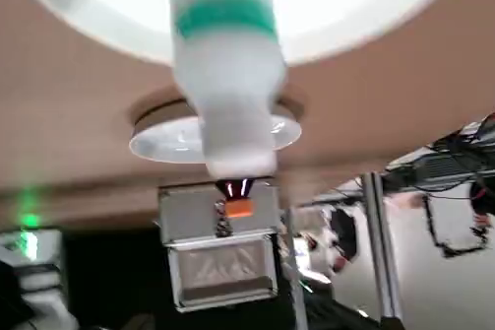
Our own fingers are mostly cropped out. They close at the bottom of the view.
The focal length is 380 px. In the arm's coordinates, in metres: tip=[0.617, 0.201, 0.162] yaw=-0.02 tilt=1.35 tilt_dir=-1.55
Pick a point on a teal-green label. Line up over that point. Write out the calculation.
Teal-green label: at (225, 10)
Where the gripper would land: (248, 175)
Offset right in the image ≈ 0.003 m
Offset up in the image ≈ 0.024 m
Image right, in the arm's axes = (cos(yaw), sin(yaw)) = (cos(-0.02), sin(-0.02)) = (1.000, -0.020)
Image up, in the arm's axes = (-sin(yaw), cos(yaw)) = (0.020, 1.000)
Move = offset right × image right + offset up × image up = 0.003 × (1.000, -0.020) + 0.024 × (0.020, 1.000) = (0.003, 0.024) m
Goal = tip + move = (0.617, 0.201) + (0.003, 0.024) = (0.620, 0.225) m
Length of the move = √(0.003² + 0.024²) = 0.024 m
Already lined up (within 0.02 m)? 0.024 ≥ 0.02, so no
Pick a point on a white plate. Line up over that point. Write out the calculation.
White plate: at (338, 3)
Where the gripper would land: (248, 175)
Offset right in the image ≈ 0.058 m
Offset up in the image ≈ -0.035 m, ignoring height (the point only appears above the landing spot because of the viewpoint)
Image right, in the arm's axes = (cos(yaw), sin(yaw)) = (cos(-0.02), sin(-0.02)) = (1.000, -0.020)
Image up, in the arm's axes = (-sin(yaw), cos(yaw)) = (0.020, 1.000)
Move = offset right × image right + offset up × image up = 0.058 × (1.000, -0.020) + (-0.035) × (0.020, 1.000) = (0.057, -0.036) m
Goal = tip + move = (0.617, 0.201) + (0.057, -0.036) = (0.674, 0.165) m
Length of the move = √(0.057² + (-0.036)²) = 0.067 m
Already lined up (within 0.02 m)? 0.067 ≥ 0.02, so no
